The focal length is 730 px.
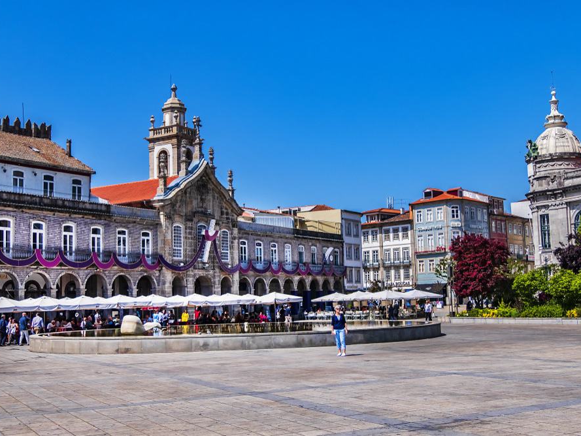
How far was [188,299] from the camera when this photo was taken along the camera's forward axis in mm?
38391

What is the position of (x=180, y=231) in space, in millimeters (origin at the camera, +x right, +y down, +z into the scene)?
(-7898, 982, 52288)

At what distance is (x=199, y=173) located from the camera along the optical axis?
54.1 metres

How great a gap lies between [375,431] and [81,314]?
37.8 metres

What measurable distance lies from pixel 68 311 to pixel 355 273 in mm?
35386

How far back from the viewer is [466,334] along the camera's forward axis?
30813mm

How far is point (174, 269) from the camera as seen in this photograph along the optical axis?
165 ft

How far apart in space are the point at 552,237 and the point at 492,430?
5883 cm

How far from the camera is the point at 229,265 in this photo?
56.2 m

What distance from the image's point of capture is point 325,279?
66475 mm

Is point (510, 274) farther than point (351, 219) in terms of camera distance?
No

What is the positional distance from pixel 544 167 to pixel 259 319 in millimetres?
38852

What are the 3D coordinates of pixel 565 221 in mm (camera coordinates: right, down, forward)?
(23715, 339, 62738)

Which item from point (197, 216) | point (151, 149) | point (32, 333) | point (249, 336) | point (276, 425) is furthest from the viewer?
point (151, 149)

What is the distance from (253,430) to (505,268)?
128ft

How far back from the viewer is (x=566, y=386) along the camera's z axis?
12.4 metres

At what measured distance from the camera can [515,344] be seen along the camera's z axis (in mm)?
23626

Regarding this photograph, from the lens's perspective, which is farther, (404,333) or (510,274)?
(510,274)

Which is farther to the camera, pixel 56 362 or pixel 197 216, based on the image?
pixel 197 216

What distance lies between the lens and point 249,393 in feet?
41.4

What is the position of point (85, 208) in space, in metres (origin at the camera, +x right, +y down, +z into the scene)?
(-12.68, -0.61, 45.39)

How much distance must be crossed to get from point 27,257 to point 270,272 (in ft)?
74.0

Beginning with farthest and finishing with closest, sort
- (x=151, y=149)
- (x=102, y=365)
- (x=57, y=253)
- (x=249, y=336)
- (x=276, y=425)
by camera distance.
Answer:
(x=151, y=149) → (x=57, y=253) → (x=249, y=336) → (x=102, y=365) → (x=276, y=425)
